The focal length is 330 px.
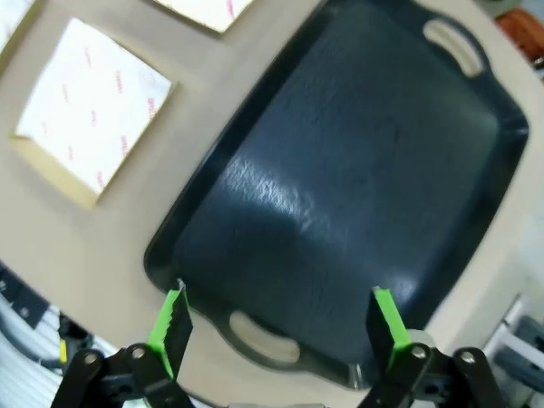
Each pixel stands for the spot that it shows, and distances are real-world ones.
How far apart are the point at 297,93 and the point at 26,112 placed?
27.0 centimetres

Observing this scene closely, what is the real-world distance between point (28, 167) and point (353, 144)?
0.334m

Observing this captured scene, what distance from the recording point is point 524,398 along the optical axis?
1003 millimetres

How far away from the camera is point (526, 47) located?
0.752 m

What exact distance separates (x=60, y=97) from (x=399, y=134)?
0.341 meters

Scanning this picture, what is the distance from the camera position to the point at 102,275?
0.970 ft

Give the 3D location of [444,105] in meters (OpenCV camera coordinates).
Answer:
(0.188, -0.108, 0.314)

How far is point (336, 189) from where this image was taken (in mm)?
309

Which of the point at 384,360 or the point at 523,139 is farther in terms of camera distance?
the point at 523,139

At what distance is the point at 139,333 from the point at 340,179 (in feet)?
0.842

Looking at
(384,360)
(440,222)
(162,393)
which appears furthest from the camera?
(440,222)

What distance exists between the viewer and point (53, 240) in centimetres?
28.7

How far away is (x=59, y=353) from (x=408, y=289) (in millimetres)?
541

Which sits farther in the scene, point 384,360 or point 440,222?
point 440,222

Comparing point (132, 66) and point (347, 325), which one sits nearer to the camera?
point (132, 66)

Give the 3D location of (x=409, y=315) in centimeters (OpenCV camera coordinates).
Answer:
(15.2, 12.4, 32.8)

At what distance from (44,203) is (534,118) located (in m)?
0.601

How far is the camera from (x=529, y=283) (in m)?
0.938

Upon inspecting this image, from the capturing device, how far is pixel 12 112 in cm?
26.7

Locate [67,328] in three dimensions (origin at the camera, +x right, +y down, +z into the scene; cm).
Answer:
(-31.0, 18.7, 40.6)

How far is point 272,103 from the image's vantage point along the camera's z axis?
11.60 inches

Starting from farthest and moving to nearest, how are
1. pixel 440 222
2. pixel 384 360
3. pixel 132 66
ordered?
pixel 440 222
pixel 132 66
pixel 384 360

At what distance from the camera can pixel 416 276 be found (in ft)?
1.081
